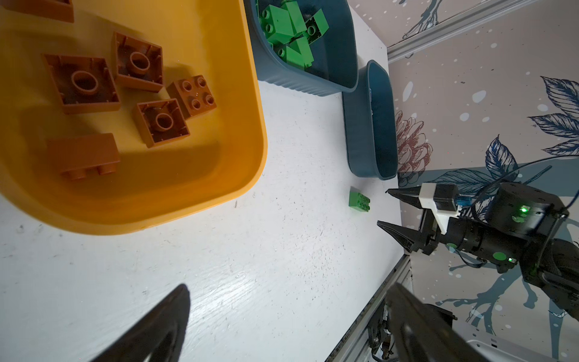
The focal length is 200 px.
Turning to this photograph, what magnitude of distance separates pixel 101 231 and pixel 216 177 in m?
0.113

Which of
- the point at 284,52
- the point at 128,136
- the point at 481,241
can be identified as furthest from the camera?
the point at 481,241

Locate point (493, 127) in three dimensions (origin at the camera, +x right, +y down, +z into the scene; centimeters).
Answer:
(60.4, -13.5, 59.8)

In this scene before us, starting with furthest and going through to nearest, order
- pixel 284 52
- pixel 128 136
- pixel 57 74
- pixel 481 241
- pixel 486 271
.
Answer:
pixel 486 271 > pixel 481 241 > pixel 284 52 > pixel 128 136 > pixel 57 74

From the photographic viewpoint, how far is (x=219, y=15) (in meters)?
0.204

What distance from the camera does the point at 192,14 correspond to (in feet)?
0.712

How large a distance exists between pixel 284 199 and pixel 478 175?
2.213ft

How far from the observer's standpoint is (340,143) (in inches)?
17.54

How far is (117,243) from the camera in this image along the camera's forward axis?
0.544 ft

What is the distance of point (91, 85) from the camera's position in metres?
0.147

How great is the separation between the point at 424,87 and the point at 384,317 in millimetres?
698

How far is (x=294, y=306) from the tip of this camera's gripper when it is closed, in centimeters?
25.5

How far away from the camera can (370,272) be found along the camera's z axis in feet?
1.704

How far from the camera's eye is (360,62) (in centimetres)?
55.4

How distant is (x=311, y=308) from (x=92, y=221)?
1.075ft

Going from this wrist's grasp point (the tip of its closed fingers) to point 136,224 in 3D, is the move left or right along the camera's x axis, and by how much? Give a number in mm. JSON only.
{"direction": "left", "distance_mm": 91}

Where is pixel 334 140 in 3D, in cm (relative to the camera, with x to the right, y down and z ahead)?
(9.6, -7.0, 42.5)

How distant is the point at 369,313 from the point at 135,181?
54.3 centimetres

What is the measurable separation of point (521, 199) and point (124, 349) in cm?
45.0

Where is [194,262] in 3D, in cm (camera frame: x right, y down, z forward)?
(-9.7, 8.2, 20.8)

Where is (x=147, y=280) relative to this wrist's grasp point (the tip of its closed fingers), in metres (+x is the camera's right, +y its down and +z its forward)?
(-0.123, 0.035, 0.085)

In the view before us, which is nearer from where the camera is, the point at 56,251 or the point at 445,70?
the point at 56,251

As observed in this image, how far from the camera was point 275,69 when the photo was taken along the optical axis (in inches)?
9.53

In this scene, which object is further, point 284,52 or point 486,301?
point 486,301

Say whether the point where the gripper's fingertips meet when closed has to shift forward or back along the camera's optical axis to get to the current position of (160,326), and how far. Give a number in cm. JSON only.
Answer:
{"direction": "back", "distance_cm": 2.1}

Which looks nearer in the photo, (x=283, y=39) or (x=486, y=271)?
(x=283, y=39)

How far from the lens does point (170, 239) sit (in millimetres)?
194
